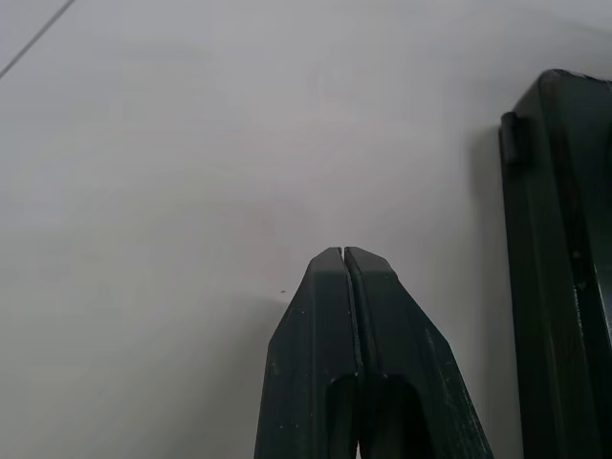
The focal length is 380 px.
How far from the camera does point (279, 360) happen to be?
2.39 inches

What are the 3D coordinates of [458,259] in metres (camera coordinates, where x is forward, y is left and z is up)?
(0.128, -0.051, -0.010)

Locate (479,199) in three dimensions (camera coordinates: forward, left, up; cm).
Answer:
(14.3, -6.5, 1.2)

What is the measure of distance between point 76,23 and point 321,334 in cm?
18.1

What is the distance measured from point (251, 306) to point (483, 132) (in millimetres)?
121

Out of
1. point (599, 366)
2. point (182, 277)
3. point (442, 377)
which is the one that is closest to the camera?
point (442, 377)

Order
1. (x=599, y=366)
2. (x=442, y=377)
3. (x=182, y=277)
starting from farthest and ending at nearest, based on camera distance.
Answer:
(x=182, y=277) → (x=599, y=366) → (x=442, y=377)

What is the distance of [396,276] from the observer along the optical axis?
0.075 meters

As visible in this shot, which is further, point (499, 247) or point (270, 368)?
point (499, 247)

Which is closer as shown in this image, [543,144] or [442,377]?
[442,377]

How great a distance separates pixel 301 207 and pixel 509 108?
11.0 centimetres

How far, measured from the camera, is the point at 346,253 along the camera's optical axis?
0.088 meters

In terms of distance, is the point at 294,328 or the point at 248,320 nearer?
the point at 294,328

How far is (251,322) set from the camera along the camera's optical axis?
10.9cm

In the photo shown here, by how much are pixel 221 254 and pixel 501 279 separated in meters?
0.093

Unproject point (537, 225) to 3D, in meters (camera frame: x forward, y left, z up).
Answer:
(0.119, -0.073, 0.001)

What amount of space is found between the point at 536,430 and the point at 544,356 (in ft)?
0.063

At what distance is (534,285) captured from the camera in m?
0.113

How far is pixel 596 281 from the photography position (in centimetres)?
9.8

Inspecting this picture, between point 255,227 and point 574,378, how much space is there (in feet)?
0.317

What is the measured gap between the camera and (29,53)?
15.3 centimetres

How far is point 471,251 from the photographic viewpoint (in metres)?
0.130

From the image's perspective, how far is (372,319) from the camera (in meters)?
0.064
